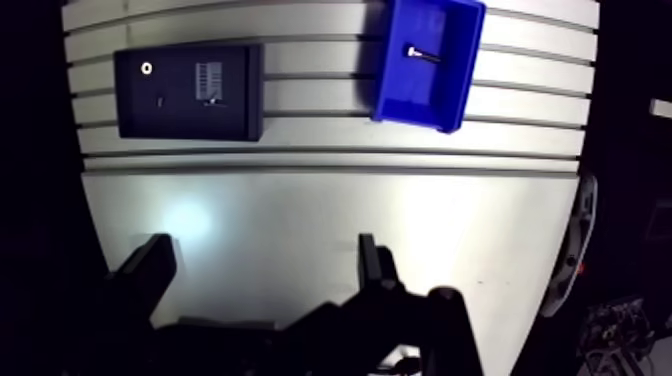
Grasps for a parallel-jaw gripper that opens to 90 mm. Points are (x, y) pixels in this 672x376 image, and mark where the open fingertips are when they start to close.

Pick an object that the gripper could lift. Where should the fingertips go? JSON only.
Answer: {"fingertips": [[421, 68], [427, 41]]}

